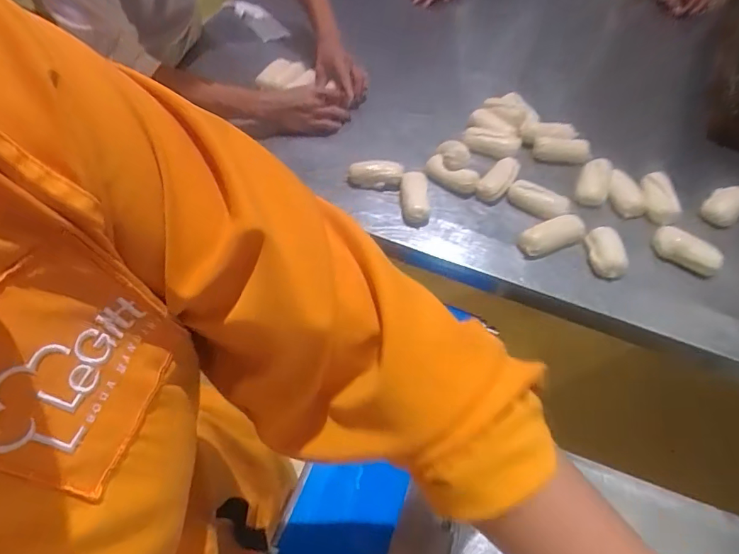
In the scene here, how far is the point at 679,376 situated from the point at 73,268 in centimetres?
72.2

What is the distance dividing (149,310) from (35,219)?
0.214ft

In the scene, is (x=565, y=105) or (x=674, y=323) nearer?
(x=674, y=323)

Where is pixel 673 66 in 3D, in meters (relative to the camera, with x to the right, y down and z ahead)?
(0.629, -0.437, 0.969)

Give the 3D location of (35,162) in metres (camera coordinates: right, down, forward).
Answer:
(-0.119, -0.041, 0.153)

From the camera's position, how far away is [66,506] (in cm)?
17.7

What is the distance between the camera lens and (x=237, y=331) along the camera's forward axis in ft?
0.748

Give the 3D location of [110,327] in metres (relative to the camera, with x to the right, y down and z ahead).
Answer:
(-0.118, 0.023, 0.196)

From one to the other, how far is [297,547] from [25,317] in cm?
52.4

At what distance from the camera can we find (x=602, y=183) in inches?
27.57

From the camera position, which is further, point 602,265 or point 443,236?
point 443,236

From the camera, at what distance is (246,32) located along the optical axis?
1085 millimetres

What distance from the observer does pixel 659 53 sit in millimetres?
972

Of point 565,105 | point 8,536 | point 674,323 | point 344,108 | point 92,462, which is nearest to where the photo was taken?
point 8,536

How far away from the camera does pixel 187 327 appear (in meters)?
0.232

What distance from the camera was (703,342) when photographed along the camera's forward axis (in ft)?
1.967

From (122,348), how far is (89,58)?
0.126 meters

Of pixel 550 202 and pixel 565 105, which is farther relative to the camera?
pixel 565 105

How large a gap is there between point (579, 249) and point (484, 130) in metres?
0.256

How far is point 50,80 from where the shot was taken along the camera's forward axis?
0.517 feet

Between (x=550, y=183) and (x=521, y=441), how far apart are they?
676 mm

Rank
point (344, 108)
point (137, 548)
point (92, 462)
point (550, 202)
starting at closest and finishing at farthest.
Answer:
point (92, 462) < point (137, 548) < point (550, 202) < point (344, 108)

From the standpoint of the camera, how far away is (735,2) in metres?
0.864
